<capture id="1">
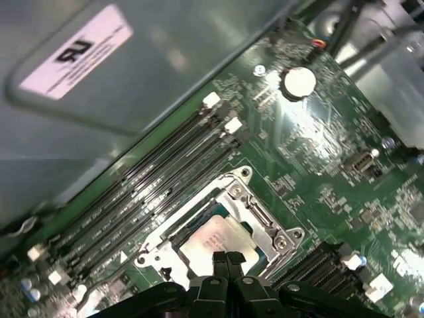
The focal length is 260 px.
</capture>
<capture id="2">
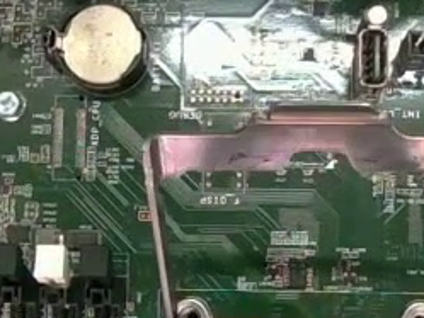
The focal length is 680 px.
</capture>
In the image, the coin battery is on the left.
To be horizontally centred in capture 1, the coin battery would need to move left.
